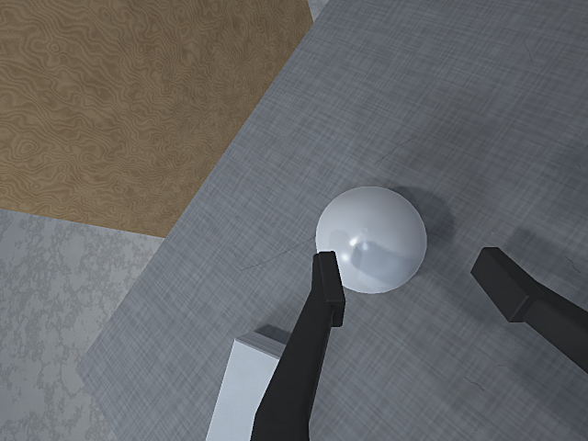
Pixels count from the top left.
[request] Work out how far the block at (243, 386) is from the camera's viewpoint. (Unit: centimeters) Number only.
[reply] 18.0
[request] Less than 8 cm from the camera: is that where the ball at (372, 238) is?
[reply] No
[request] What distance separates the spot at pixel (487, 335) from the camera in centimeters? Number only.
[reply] 16.7
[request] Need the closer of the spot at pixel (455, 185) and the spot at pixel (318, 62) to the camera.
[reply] spot at pixel (455, 185)
